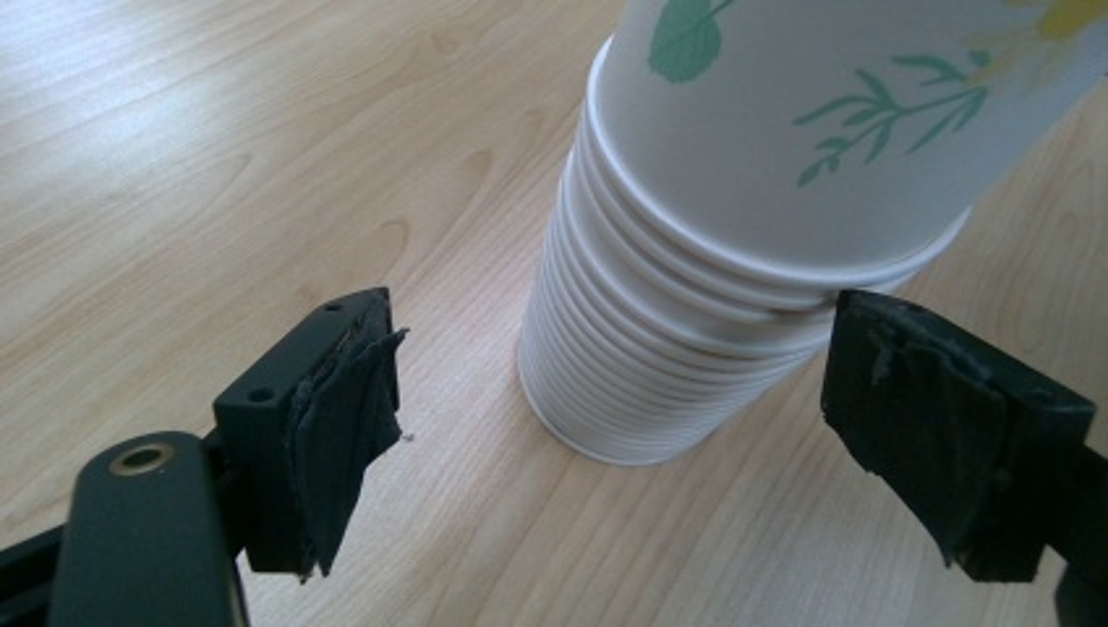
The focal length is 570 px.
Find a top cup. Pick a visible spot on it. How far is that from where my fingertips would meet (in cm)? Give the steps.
Where the fingertips would meet: pixel (602, 351), depth ≈ 11.4 cm
Top cup: pixel (814, 124), depth ≈ 7.8 cm
Ahead = object depth − fingertip depth = 7.8 − 11.4 = -3.6 cm
Right of the fingertips ≈ 2.6 cm
Down from the fingertips ≈ -3.4 cm
Total distance = √(ahead² + right² + down²) = √((-3.6)² + 2.6² + (-3.4)²) = 5.6 cm
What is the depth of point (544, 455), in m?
0.178
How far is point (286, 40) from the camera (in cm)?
24.8
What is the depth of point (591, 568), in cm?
16.4
